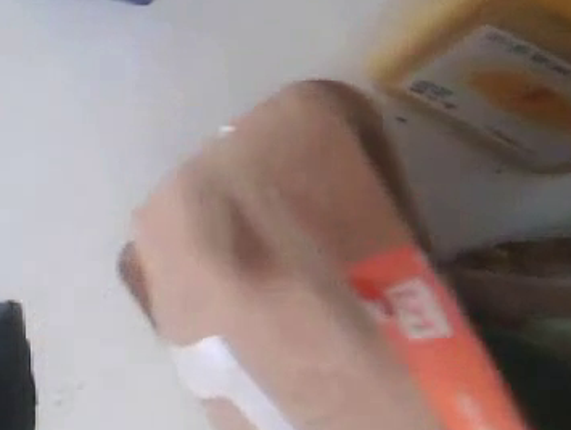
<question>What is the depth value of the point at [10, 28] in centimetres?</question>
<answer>It's 26.9 cm away.</answer>
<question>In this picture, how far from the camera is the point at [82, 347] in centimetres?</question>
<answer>26.7 cm or so.</answer>
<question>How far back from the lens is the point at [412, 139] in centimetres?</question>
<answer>It's roughly 28.6 cm from the lens.</answer>
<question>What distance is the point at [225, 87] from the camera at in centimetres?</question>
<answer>The camera is 27.9 cm from the point at [225, 87].</answer>
